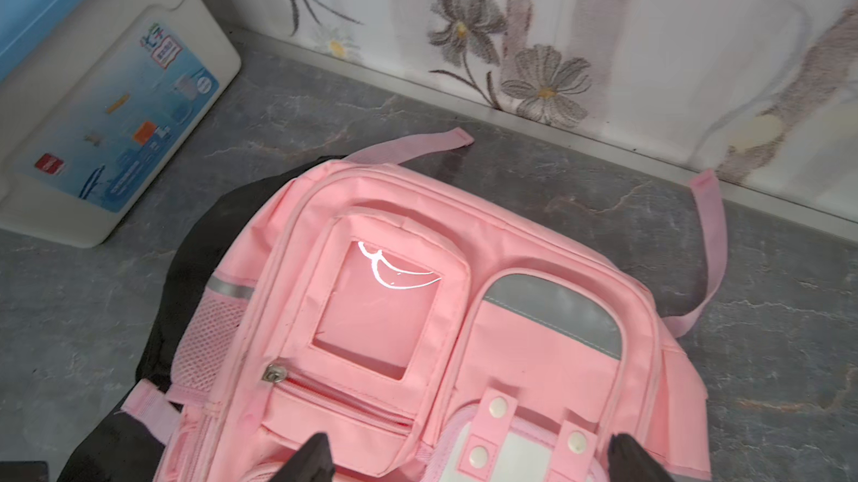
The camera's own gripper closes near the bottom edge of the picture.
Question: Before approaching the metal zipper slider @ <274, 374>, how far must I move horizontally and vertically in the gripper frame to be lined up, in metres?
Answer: Left by 0.129 metres, down by 0.092 metres.

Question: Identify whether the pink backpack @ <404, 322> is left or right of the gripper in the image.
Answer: Left.

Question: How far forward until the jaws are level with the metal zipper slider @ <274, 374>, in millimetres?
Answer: Around 120 millimetres.

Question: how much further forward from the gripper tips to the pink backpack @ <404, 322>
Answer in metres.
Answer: Around 0.150 metres.

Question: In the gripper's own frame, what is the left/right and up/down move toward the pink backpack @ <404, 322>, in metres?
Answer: Left by 0.044 metres, down by 0.074 metres.

